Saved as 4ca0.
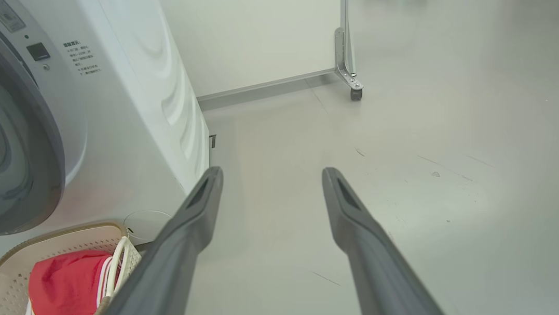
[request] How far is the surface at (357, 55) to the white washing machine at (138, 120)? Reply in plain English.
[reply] The estimated distance from the white washing machine at (138, 120) to the surface at (357, 55) is 1.272 meters.
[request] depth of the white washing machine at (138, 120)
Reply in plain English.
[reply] From where the picture was taken, the white washing machine at (138, 120) is about 0.407 meters away.
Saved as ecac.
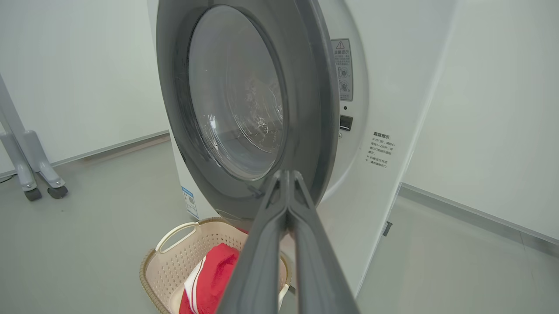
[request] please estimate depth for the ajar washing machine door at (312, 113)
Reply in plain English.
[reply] Measured from the camera, the ajar washing machine door at (312, 113) is 0.234 meters away.
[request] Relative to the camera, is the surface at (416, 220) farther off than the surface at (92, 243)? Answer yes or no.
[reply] yes
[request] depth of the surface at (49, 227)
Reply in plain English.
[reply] The z-distance from the camera to the surface at (49, 227) is 0.722 meters.
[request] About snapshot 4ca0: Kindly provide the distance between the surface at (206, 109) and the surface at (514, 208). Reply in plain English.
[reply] The segment joining the surface at (206, 109) and the surface at (514, 208) has a length of 1.114 meters.
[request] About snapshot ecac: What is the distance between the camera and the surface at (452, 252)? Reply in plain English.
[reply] The photo places the surface at (452, 252) at a depth of 0.694 meters.
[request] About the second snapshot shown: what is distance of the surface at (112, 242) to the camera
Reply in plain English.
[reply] The camera is separated from the surface at (112, 242) by 0.687 meters.
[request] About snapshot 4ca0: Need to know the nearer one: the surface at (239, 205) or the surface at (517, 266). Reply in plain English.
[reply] When the surface at (239, 205) and the surface at (517, 266) are compared by distance to the camera, the closer is the surface at (517, 266).
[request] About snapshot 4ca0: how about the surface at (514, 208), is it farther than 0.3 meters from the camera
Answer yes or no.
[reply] yes
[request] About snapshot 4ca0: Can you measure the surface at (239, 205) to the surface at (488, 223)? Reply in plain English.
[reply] A straight line from the surface at (239, 205) to the surface at (488, 223) would be 0.574 meters long.
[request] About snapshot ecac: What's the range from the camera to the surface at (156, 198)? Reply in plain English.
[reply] The depth of the surface at (156, 198) is 0.903 meters.
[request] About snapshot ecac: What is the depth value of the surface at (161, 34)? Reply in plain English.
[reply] The distance from the camera to the surface at (161, 34) comes out to 0.428 meters.
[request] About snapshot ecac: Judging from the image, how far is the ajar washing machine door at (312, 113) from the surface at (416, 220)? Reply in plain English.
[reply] Measured point to point, the ajar washing machine door at (312, 113) and the surface at (416, 220) are 0.824 meters apart.
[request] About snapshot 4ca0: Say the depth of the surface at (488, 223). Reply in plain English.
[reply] The surface at (488, 223) sits 0.546 meters from the camera.
